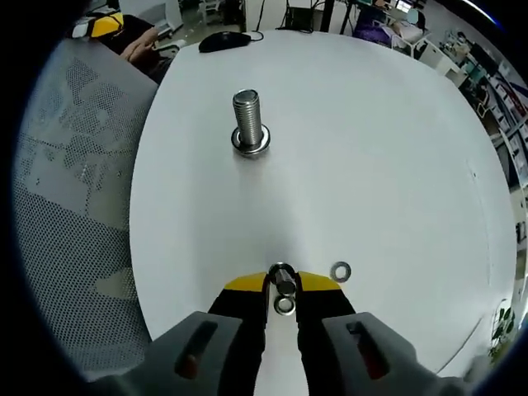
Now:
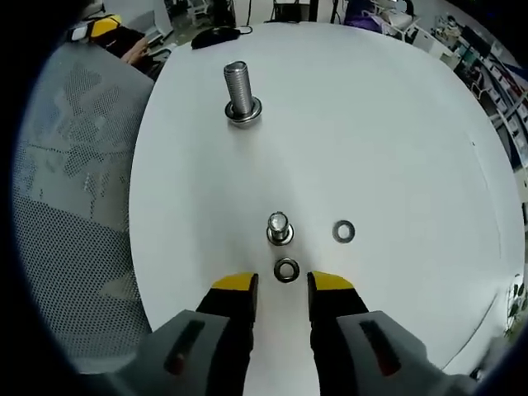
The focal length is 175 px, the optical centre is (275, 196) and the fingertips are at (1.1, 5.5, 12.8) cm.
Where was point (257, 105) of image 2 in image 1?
[266, 135]
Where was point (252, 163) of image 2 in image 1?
[257, 198]
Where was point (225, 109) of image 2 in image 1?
[231, 136]
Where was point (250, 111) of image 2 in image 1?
[258, 143]
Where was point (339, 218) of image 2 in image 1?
[337, 258]
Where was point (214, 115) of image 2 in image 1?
[219, 134]
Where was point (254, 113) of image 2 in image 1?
[262, 145]
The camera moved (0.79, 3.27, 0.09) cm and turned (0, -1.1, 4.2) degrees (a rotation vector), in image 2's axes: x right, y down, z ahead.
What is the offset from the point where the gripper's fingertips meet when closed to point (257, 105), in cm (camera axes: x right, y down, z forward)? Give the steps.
Same point in image 1: (266, 135)
Lens distortion: too large to triangulate
Estimated depth ≈ 15.3 cm
Right of the camera ≈ -1.7 cm
Down from the camera ≈ -9.0 cm
From the fingertips = (right, down, depth) − fingertips = (-1.7, -9.0, 15.3) − (1.1, 5.5, 12.8) = (-2.8, -14.5, 2.5) cm
Between the fingers? no
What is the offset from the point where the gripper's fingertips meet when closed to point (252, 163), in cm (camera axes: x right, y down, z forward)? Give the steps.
Same point in image 1: (257, 198)
Lens distortion: small
Without the rotation = (257, 198) rotated by (0, 1.1, -4.2) degrees = (261, 199)
Disparity in y = 199 − 163 = 36 px
Pixels from centre = 199 − 196 = 3 px
Depth = (focal length × move down − pixels from centre × move ahead) ÷ disparity = (175 × 3.27 − 3 × 0.09) ÷ 36 = (572.25 − 0.27) ÷ 36 = 571.98 ÷ 36 = 15.9 cm
Right of the camera = (x − centre x) × depth ÷ focal length = (252 − 275) × 15.9 ÷ 175 = -2.1 cm
Down from the camera = (y − centre y) × depth ÷ focal length = (163 − 196) × 15.9 ÷ 175 = -3.0 cm
From the fingertips = (right, down, depth) − fingertips = (-2.1, -3.0, 15.9) − (1.1, 5.5, 12.8) = (-3.2, -8.5, 3.1) cm
Between the fingers? no
